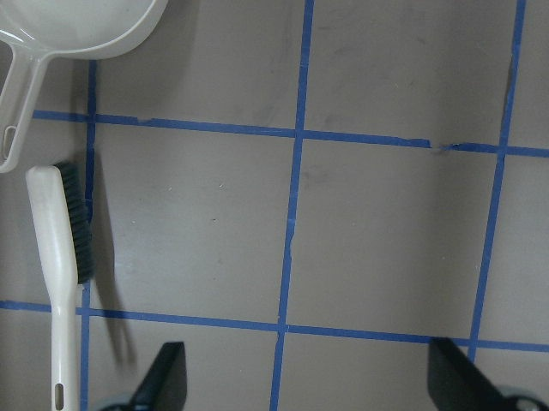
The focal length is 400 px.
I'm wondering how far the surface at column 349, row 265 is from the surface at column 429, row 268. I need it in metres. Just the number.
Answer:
0.096
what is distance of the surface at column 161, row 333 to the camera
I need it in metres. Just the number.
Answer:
0.496
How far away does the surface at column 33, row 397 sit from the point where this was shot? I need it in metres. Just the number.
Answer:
0.510
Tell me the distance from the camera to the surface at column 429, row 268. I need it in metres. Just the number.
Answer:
0.482
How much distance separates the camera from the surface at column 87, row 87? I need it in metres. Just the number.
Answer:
0.463
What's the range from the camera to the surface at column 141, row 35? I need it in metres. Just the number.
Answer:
0.441
